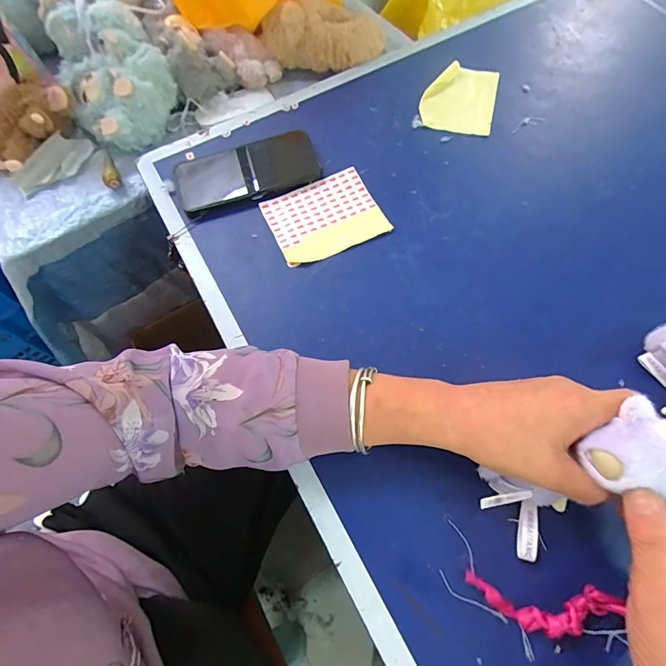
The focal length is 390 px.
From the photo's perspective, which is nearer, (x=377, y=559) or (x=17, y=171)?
(x=377, y=559)

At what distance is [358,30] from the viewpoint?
0.524 m

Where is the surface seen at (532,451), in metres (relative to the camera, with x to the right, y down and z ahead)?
(0.132, 0.079, 0.260)

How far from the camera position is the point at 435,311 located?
1.264 feet

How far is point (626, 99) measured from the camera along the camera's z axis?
1.626 ft

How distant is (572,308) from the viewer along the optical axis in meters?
0.380

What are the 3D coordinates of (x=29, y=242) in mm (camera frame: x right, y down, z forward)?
(-363, -108, 468)

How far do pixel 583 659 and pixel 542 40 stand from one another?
0.688 meters

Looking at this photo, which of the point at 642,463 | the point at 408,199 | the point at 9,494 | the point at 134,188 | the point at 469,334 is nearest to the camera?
the point at 9,494

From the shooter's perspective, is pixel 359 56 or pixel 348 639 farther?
pixel 348 639

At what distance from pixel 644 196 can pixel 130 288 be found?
0.674 metres

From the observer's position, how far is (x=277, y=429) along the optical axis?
28.6 centimetres

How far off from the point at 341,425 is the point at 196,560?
0.915ft

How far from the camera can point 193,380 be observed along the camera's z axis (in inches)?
11.56

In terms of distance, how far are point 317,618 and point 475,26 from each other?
3.294 ft

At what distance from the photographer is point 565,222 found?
423mm

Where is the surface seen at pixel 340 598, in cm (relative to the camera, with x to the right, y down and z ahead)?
(1.4, 50.0, 73.8)

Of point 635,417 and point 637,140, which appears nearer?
point 635,417

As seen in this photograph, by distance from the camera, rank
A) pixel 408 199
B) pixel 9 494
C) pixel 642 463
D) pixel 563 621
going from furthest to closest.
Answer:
pixel 408 199, pixel 563 621, pixel 642 463, pixel 9 494

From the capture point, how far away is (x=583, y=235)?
1.359ft

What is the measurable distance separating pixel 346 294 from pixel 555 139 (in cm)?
33.1

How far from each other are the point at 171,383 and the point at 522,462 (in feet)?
0.825

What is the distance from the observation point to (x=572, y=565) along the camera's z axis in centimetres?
28.8
